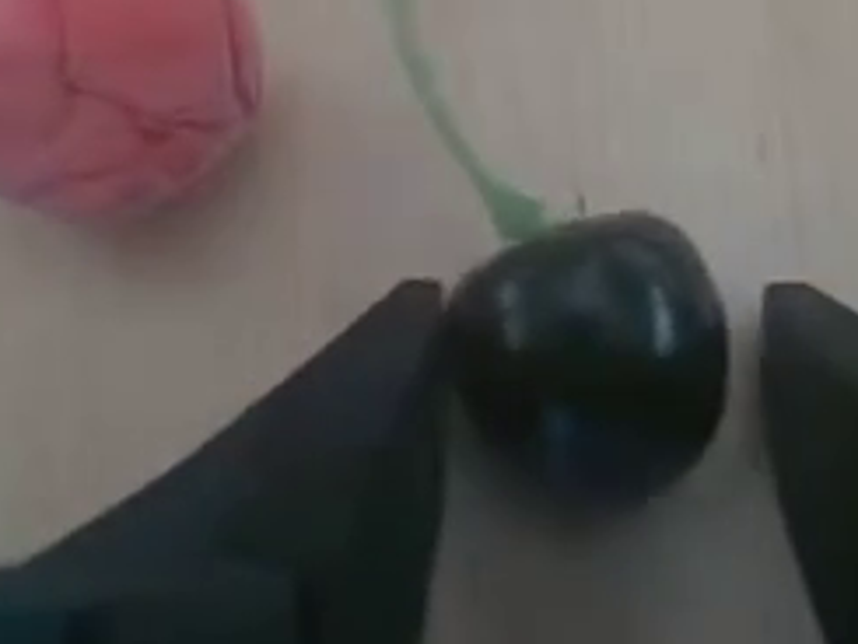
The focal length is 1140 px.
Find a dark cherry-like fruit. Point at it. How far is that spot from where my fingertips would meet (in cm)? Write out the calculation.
Where the fingertips would meet: pixel (591, 369), depth ≈ 10.9 cm
Dark cherry-like fruit: pixel (586, 351), depth ≈ 8.4 cm
Forward = object depth − fingertip depth = 8.4 − 10.9 = -2.5 cm
Right of the fingertips ≈ -0.3 cm
Down from the fingertips ≈ -0.6 cm
Total distance = √(forward² + right² + down²) = √((-2.5)² + (-0.3)² + (-0.6)²) = 2.6 cm
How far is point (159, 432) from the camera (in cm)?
10.1
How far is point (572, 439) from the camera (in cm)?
8.5
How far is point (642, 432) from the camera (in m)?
0.085
